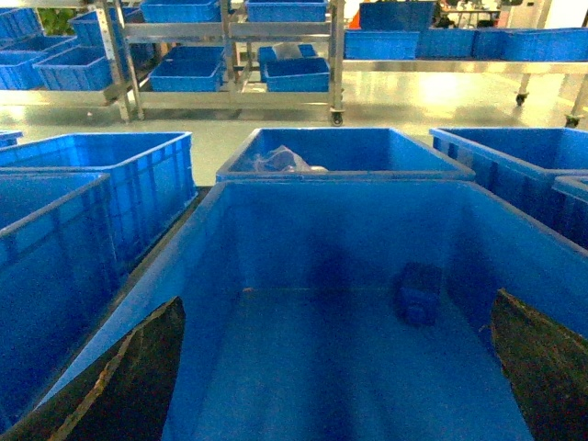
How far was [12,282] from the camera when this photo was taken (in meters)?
0.328

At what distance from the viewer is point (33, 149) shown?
2.587 ft

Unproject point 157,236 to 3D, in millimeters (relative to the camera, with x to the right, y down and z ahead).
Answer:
(-273, 13, 699)

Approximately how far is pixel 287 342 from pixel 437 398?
0.165 meters

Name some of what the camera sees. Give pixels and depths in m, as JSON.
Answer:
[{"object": "blue bin", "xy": [138, 302], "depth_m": 0.218}]

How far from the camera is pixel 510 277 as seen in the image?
35.5 centimetres

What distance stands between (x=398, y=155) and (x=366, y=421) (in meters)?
0.616

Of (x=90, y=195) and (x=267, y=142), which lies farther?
(x=267, y=142)

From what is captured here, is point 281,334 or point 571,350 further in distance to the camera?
point 281,334

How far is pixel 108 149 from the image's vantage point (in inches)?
36.46

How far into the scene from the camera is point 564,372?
0.244ft

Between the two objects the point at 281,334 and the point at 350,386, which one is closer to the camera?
the point at 350,386

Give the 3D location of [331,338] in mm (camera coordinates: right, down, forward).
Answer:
(32, 125, 426)

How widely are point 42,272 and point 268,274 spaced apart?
0.256m

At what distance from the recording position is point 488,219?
395mm

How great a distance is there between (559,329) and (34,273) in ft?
1.377

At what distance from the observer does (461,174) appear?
48.4 cm

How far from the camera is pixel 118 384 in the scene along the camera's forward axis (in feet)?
0.234
